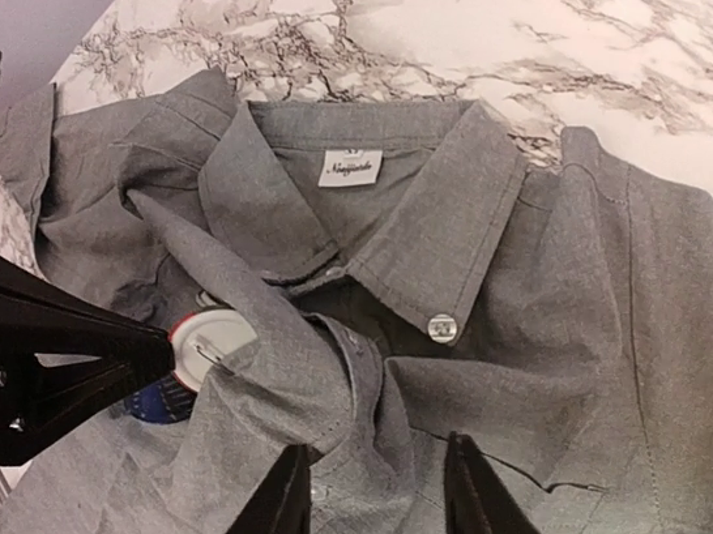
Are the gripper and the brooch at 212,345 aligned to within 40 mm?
No
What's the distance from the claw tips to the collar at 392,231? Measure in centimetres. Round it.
It measures 11 cm.
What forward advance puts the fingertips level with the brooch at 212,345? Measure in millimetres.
56 mm in the pointing direction.
